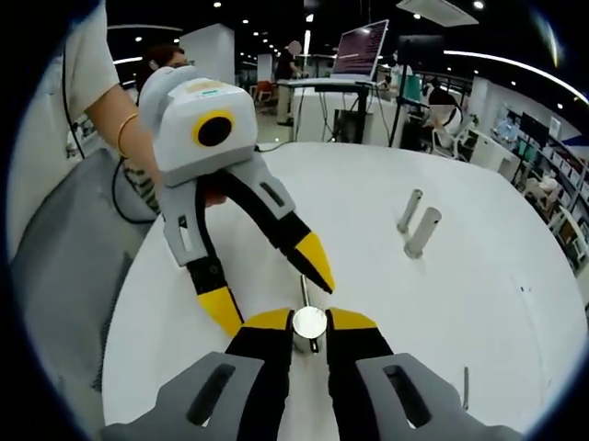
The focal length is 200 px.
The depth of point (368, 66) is 41.5 centimeters.
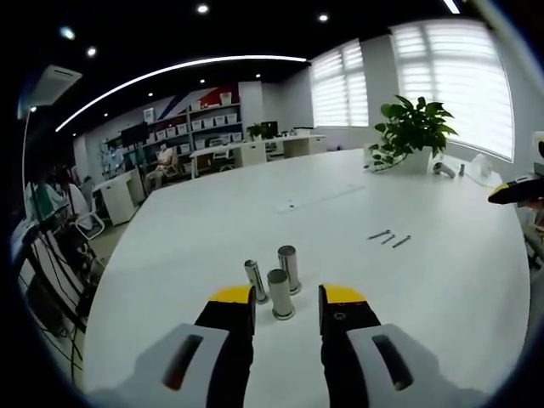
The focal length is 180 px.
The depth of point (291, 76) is 414.6 centimeters.
